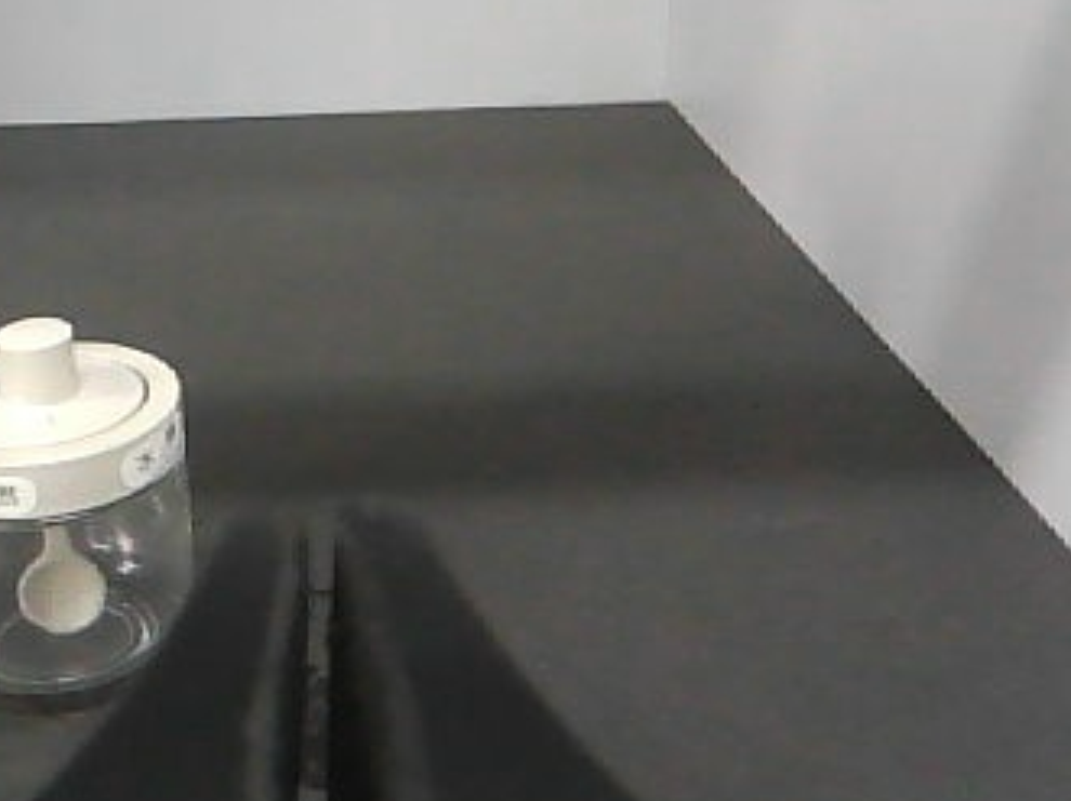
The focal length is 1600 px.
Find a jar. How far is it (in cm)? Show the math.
Pixel: (40, 442)
Endpoints: (31, 318), (63, 703)
Span in the image = √((63 − 31)² + (703 − 318)²) = 386 px
Physical span ≈ 11.2 cm
Depth = focal length × physical span / span in the image = 1600 × 11.2 / 386 = 46.4 cm
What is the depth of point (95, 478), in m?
0.425
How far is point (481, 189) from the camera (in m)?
0.868
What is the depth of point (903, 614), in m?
0.483
